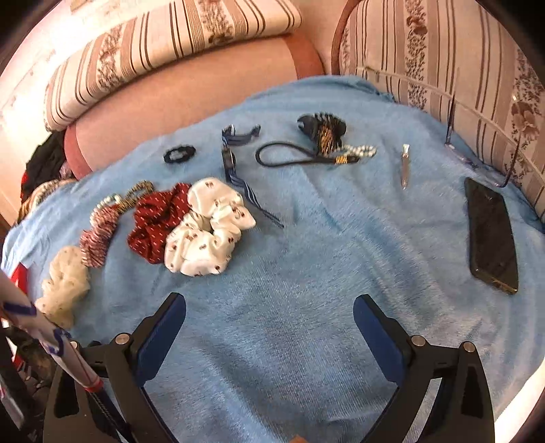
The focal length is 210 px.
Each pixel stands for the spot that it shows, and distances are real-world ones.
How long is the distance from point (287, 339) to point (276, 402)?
0.05 meters

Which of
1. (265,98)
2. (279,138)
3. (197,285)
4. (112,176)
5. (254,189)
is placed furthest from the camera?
(265,98)

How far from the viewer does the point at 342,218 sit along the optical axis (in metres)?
0.17

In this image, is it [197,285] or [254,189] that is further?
[254,189]

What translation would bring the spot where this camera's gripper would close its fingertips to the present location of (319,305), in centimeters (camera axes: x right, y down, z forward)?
(3.4, 1.3, 1.0)

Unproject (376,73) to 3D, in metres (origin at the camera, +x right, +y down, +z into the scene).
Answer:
(0.251, -0.378, 0.330)

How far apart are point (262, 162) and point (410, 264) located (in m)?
0.18

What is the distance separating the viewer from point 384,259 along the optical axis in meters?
0.14

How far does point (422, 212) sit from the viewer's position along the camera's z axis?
0.17m

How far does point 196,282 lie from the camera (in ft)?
0.55

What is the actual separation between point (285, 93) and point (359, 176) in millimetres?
332

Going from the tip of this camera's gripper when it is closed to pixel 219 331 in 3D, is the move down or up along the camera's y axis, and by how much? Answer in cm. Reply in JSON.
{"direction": "down", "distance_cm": 3.4}

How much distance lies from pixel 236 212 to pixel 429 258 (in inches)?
6.68

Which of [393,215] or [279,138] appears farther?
[279,138]

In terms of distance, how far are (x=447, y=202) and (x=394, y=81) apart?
1.136 feet

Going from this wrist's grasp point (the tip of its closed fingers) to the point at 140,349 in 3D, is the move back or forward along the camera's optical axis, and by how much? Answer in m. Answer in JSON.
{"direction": "back", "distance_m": 0.070}

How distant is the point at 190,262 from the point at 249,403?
0.11 meters

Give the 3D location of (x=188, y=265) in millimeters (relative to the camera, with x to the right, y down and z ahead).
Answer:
(-63, 23, 153)

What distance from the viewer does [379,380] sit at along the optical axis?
0.10 meters

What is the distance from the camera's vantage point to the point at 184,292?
16.5 cm

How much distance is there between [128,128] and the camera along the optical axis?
1.283ft

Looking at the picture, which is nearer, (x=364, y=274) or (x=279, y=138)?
(x=364, y=274)

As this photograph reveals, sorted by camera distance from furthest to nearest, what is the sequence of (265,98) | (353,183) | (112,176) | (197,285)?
(265,98), (112,176), (353,183), (197,285)

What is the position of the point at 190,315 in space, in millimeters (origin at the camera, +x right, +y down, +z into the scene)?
(-63, 64, 150)

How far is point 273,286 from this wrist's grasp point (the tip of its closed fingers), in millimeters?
25

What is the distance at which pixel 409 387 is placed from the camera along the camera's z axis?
0.133 feet

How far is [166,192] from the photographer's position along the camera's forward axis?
0.19m
